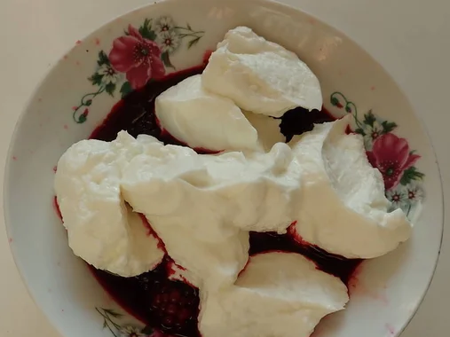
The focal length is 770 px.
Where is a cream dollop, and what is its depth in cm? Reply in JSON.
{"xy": [270, 305], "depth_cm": 29.4}
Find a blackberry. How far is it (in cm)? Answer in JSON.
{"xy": [175, 305], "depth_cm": 30.8}
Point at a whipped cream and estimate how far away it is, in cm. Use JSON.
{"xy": [233, 197], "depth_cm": 28.3}
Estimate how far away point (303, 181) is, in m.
0.294
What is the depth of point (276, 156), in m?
0.293
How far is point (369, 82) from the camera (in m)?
0.319
